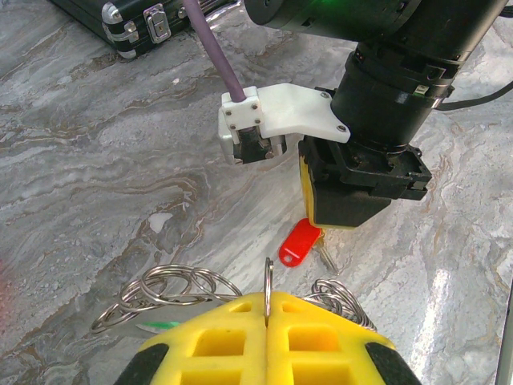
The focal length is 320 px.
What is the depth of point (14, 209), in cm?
29.1
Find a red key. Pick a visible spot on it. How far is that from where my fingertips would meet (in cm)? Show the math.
Where the fingertips would meet: pixel (264, 311), depth ≈ 9.3 cm
Red key: pixel (305, 236), depth ≈ 27.2 cm
Forward = object depth - fingertip depth = 27.2 - 9.3 = 17.9 cm
Right of the fingertips ≈ 3.8 cm
Down from the fingertips ≈ 0.2 cm
Total distance = √(forward² + right² + down²) = √(17.9² + 3.8² + 0.2²) = 18.3 cm
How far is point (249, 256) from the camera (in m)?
0.27
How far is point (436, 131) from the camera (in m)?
0.34
